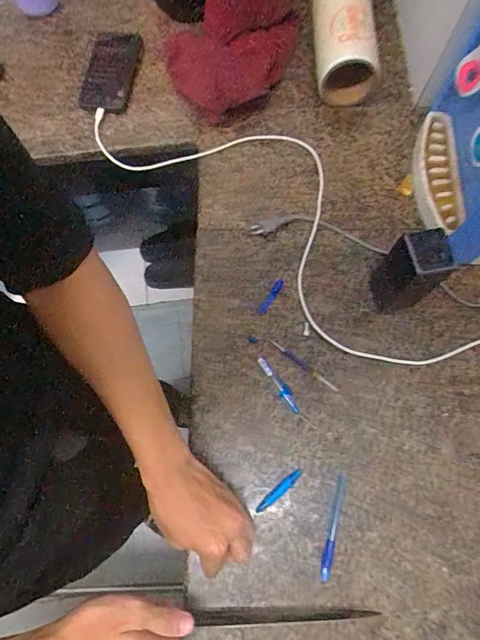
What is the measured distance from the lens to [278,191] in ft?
2.006

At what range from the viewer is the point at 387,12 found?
0.712 m

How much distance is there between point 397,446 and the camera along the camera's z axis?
1.634 ft

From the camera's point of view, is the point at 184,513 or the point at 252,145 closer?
the point at 184,513

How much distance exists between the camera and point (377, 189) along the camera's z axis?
0.612m

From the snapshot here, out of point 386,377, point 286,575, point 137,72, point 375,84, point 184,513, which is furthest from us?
point 137,72

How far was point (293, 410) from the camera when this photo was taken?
0.514 m

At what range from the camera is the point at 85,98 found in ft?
2.207

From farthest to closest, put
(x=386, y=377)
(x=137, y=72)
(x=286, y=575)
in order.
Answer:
1. (x=137, y=72)
2. (x=386, y=377)
3. (x=286, y=575)

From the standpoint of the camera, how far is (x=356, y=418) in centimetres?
51.0

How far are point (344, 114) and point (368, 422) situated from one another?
0.473 metres

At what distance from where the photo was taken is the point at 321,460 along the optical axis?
19.50 inches

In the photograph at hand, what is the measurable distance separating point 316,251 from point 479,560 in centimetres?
42.1

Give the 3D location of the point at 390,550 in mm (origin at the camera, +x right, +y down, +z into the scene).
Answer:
(173, 264, 464)

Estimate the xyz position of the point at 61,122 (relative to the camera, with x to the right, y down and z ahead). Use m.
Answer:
(-0.287, -0.317, 0.651)

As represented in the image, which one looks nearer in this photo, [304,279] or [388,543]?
[388,543]

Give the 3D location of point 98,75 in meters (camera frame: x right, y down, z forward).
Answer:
(-0.237, -0.411, 0.682)

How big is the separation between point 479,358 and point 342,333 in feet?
0.581

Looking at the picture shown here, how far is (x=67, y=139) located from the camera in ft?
2.116

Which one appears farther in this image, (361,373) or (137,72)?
(137,72)

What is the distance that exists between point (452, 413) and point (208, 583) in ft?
1.168

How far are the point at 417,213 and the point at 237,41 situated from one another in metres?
0.464

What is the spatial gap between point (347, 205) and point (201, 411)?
0.365 metres
